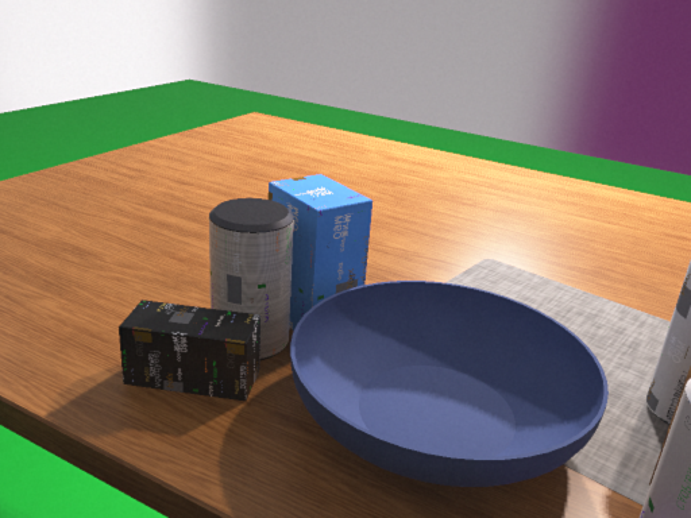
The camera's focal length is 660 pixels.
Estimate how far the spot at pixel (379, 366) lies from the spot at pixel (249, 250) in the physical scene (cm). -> 14
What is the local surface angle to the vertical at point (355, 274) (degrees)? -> 0
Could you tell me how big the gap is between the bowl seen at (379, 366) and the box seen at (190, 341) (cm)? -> 3
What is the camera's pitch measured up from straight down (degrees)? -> 65
